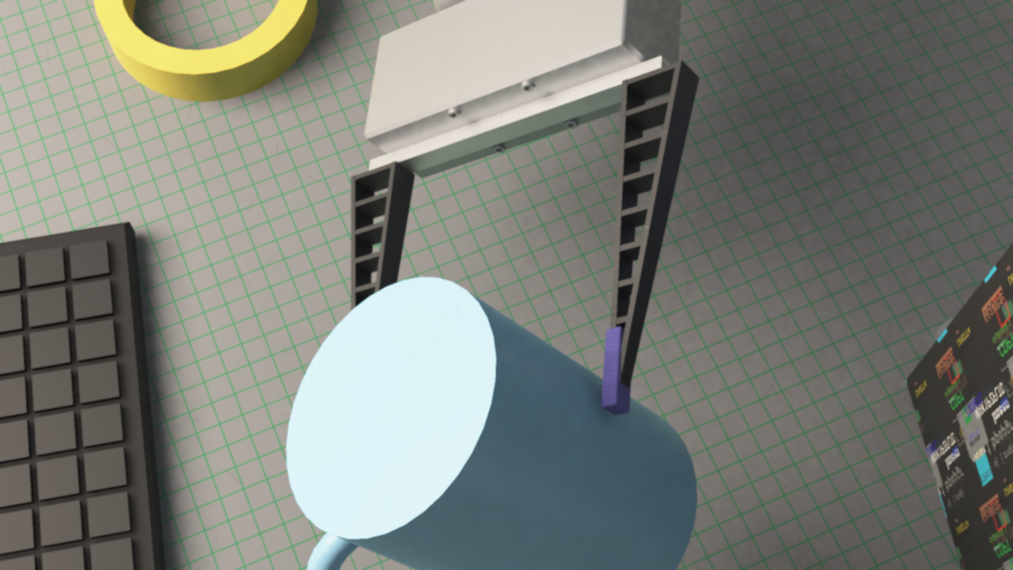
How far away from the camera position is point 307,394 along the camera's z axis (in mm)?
435

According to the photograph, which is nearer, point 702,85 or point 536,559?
point 536,559

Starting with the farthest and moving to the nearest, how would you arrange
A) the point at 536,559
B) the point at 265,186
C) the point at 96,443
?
1. the point at 265,186
2. the point at 96,443
3. the point at 536,559

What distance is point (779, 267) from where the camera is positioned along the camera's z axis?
24.36 inches

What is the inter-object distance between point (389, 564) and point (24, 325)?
18.6cm

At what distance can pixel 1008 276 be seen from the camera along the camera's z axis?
478 millimetres

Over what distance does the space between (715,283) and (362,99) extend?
0.185 m

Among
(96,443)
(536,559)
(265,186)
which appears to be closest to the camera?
(536,559)

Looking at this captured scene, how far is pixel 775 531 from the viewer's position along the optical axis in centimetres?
57.1

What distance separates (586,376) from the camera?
1.435ft

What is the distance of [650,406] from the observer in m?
0.593

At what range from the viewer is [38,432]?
22.45 inches

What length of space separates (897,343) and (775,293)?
5.6 centimetres

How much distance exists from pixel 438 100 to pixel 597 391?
0.141 metres

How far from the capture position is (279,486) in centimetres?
57.9

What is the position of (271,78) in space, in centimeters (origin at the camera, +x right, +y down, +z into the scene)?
(-11.0, -9.7, 65.5)

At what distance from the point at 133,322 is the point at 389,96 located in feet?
0.506

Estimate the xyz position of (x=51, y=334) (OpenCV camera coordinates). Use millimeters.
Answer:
(-191, 21, 587)

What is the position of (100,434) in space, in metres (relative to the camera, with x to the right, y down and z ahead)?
(-0.166, 0.061, 0.570)

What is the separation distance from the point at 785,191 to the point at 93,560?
1.106ft

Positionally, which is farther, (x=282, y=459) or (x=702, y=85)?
(x=702, y=85)

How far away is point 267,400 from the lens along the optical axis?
1.948 ft

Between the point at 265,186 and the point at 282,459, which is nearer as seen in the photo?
the point at 282,459
